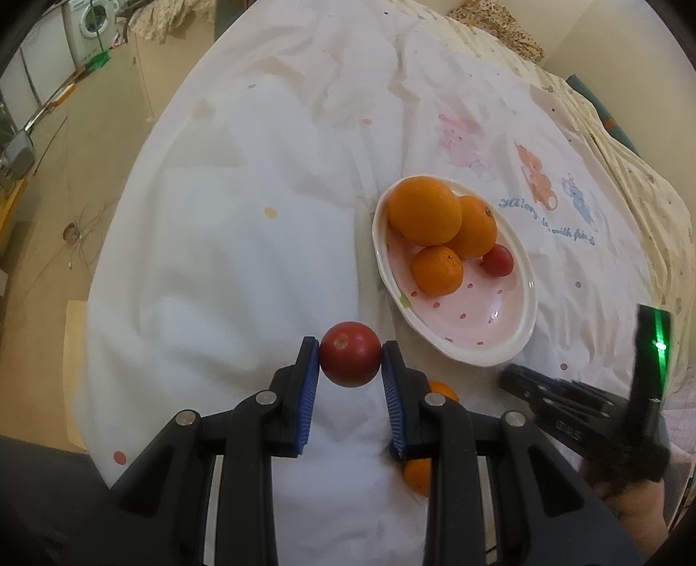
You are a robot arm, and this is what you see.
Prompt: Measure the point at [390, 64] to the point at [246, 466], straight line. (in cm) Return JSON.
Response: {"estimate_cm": 50.2}

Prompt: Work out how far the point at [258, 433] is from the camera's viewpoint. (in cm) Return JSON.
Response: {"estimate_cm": 6.2}

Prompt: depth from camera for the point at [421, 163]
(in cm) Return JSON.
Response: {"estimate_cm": 27.9}

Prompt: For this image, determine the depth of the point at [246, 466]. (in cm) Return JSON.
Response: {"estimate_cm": 5.0}

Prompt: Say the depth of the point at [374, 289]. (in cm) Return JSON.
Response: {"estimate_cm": 20.5}

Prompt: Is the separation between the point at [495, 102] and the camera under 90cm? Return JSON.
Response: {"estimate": true}

